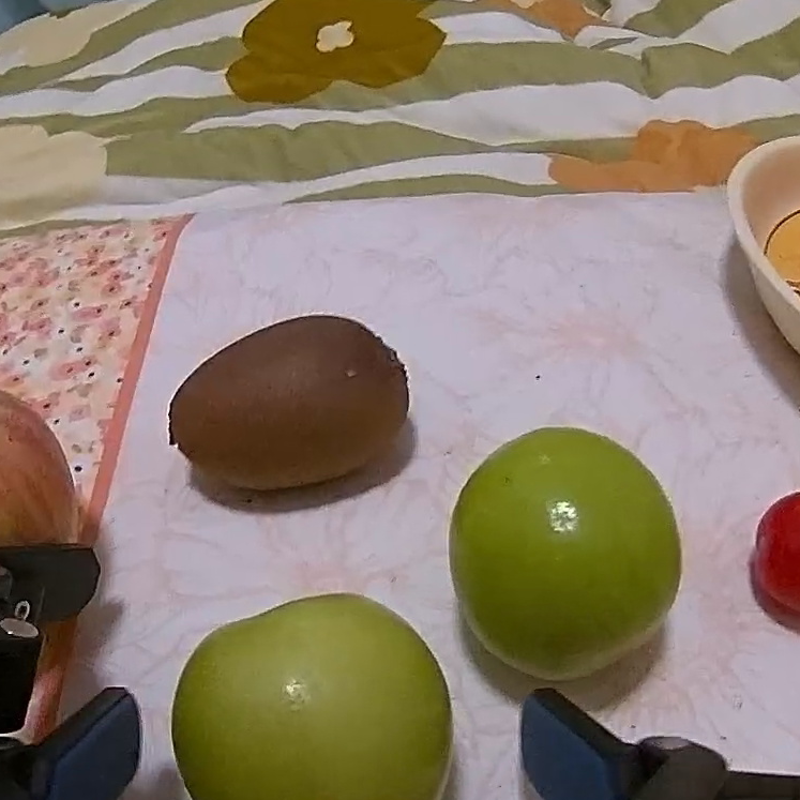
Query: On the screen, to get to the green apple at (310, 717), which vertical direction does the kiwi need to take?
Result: Down.
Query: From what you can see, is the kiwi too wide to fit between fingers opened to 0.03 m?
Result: Yes.
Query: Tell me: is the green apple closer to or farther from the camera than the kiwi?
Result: Closer.
